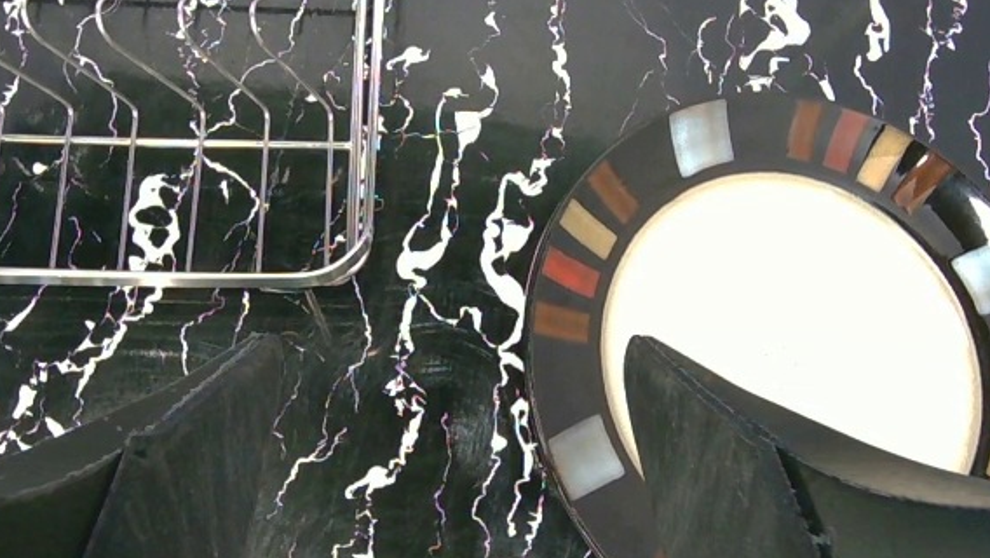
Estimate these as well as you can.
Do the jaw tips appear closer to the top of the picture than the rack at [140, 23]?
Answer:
no
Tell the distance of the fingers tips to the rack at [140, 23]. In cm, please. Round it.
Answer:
30 cm
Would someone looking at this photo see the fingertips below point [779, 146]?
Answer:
yes
